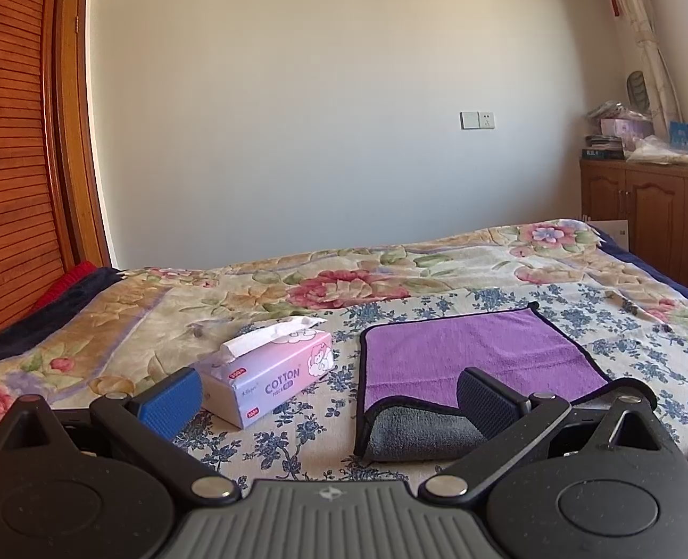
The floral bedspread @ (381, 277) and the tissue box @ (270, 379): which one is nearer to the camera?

the tissue box

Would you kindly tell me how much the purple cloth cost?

I'm afraid I can't tell its price from the photo.

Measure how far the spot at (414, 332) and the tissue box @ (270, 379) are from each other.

242mm

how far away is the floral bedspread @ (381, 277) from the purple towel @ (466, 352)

447mm

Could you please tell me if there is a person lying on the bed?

No, nobody is there.

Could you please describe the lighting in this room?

Soft, fairly bright daylight.

